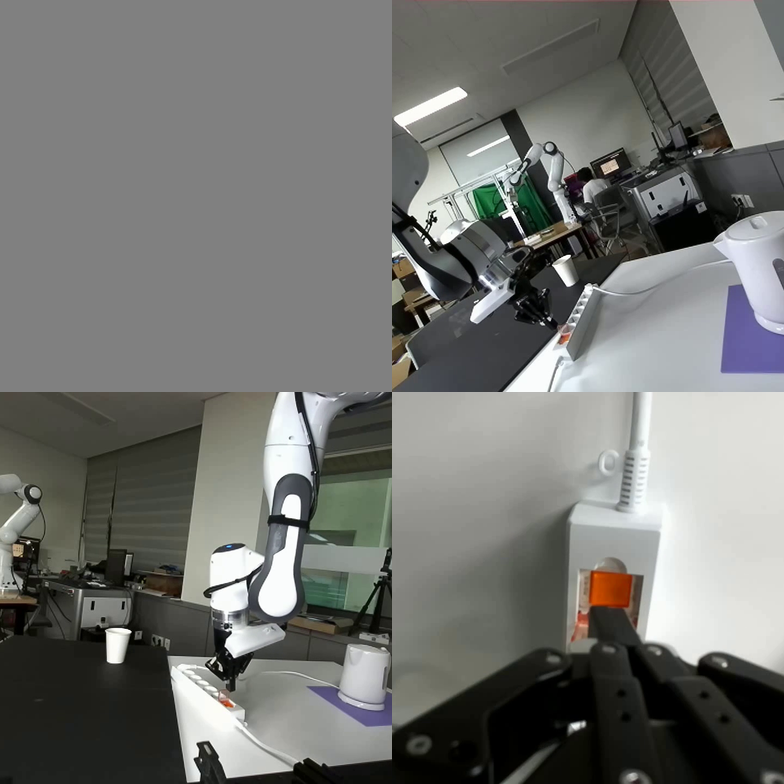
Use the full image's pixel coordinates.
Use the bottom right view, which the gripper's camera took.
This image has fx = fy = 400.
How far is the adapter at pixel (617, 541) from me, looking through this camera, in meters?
Approximately 0.211 m.
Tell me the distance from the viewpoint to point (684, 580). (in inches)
Approximately 10.1 in.
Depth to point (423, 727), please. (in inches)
Approximately 3.4 in.
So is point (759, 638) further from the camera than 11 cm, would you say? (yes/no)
Yes.
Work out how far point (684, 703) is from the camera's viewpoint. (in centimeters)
Approximately 9.8 cm.
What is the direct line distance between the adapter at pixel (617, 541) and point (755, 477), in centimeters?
Approximately 8.1 cm.
